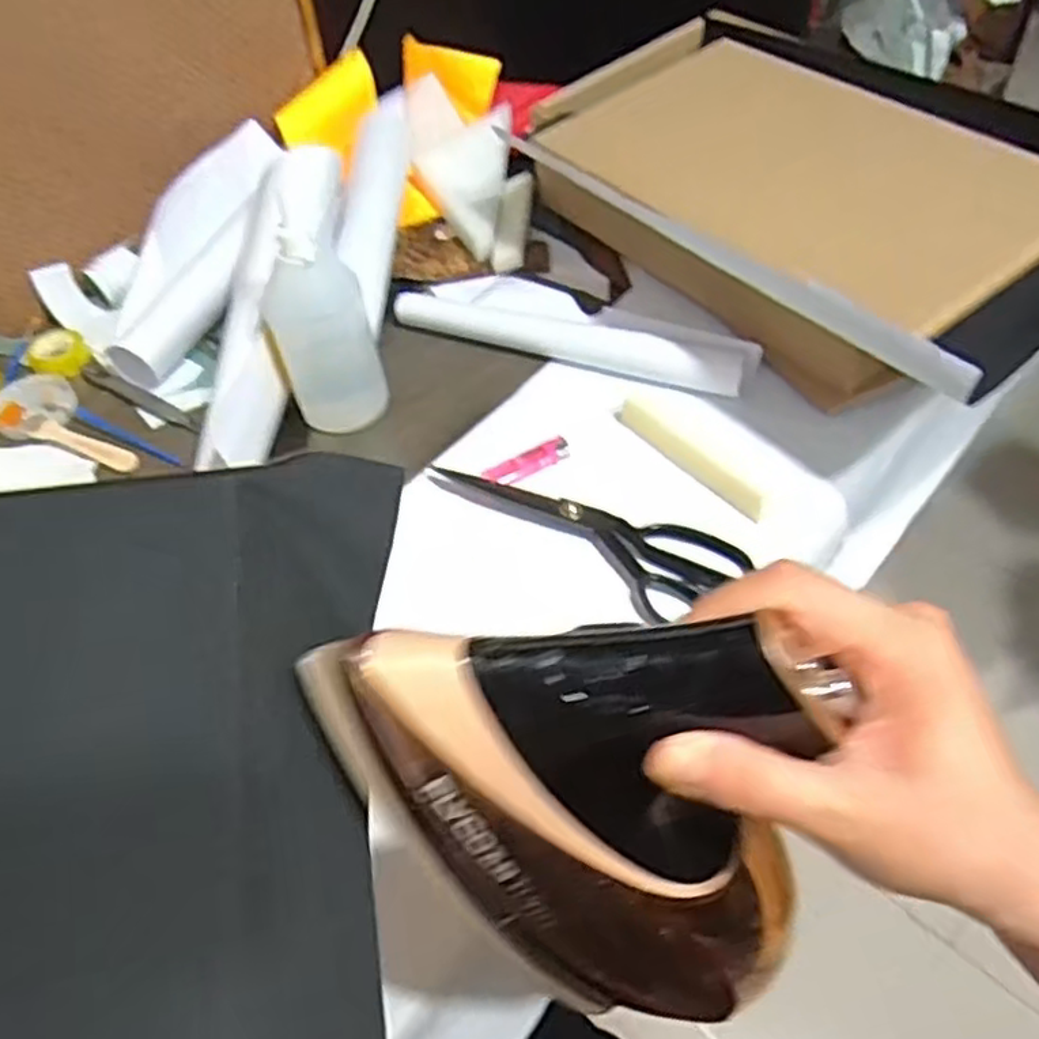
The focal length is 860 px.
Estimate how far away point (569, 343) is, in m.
0.734
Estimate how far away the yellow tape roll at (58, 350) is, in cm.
81.2
